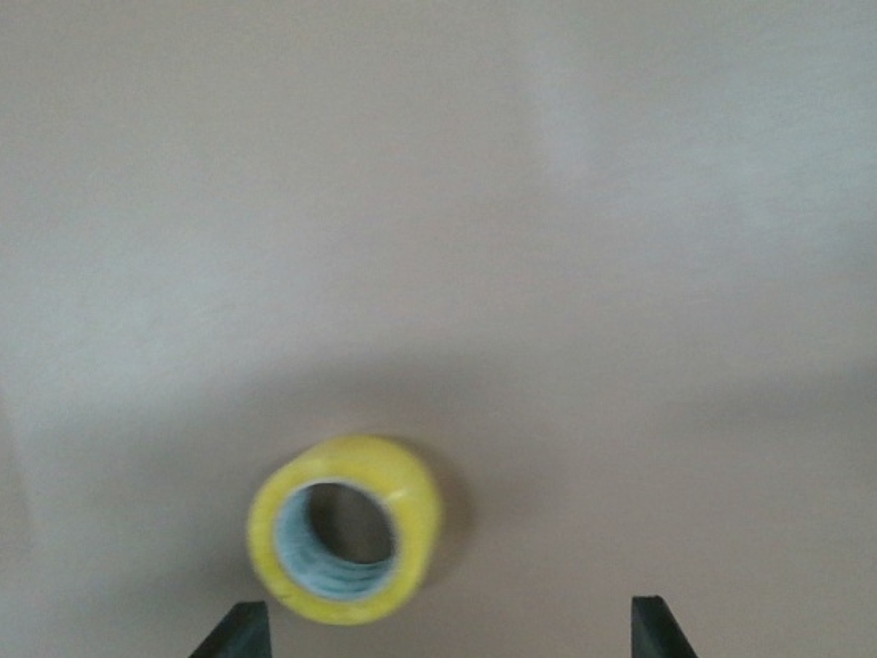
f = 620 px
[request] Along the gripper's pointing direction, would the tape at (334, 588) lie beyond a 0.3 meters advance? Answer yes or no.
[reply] no
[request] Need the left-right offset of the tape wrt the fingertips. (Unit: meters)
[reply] 0.09 meters to the left
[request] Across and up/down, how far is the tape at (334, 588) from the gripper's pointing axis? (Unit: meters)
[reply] 0.09 meters to the left, then 0.09 meters down
